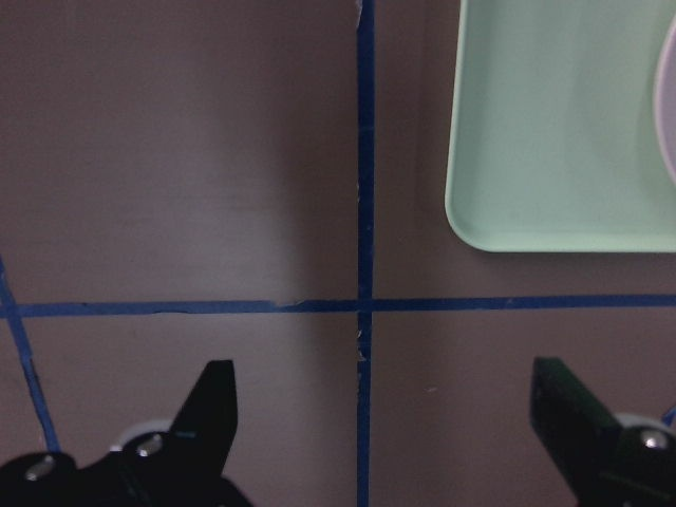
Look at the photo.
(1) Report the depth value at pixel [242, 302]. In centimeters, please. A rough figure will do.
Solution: 33cm
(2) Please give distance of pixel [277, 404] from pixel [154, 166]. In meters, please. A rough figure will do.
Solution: 0.19m
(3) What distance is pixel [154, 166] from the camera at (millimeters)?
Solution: 297mm
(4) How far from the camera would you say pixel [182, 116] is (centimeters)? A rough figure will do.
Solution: 29cm
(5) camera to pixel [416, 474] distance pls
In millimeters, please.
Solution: 397mm
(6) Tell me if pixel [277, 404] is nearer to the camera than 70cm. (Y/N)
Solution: Y
